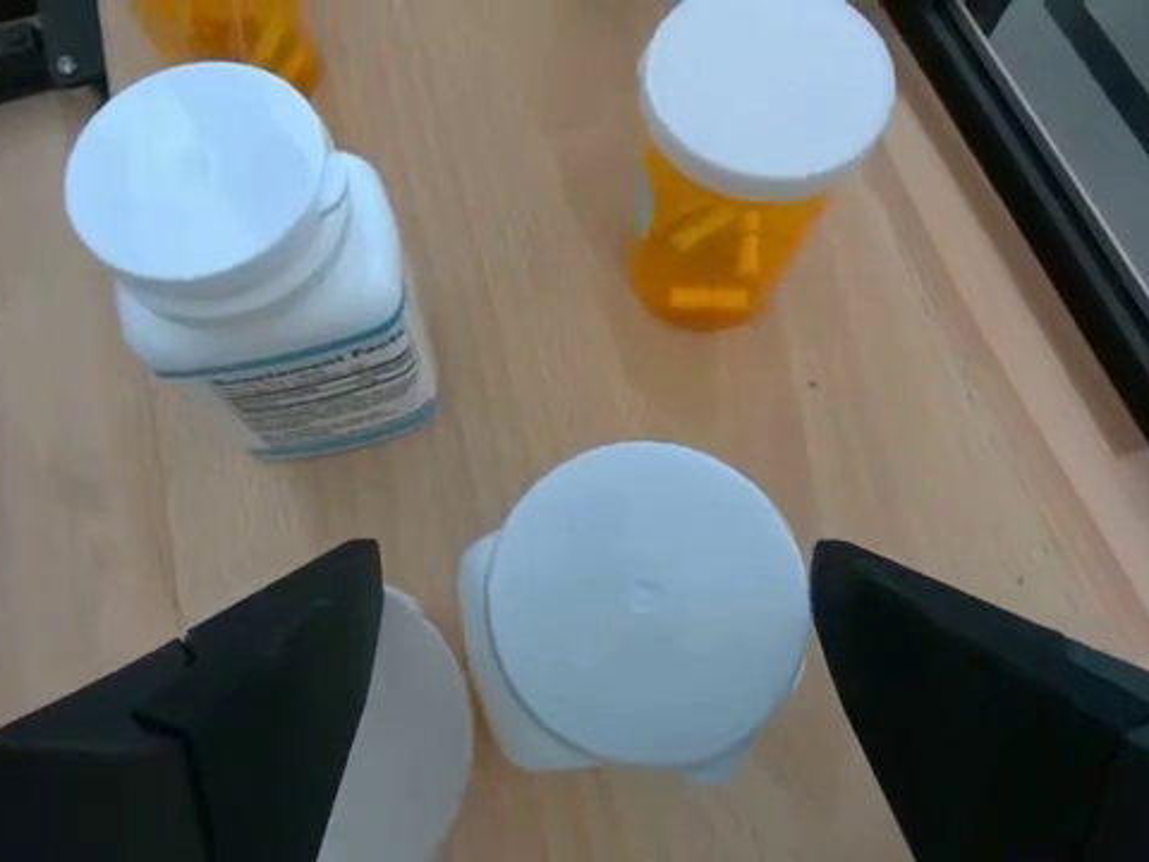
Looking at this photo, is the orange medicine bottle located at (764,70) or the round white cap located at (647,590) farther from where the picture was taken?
the orange medicine bottle
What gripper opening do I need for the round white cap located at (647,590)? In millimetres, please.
38 millimetres
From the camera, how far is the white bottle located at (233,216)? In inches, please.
4.4 inches
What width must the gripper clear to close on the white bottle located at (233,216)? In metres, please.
0.050 metres
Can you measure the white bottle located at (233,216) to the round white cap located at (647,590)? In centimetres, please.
7.8 centimetres
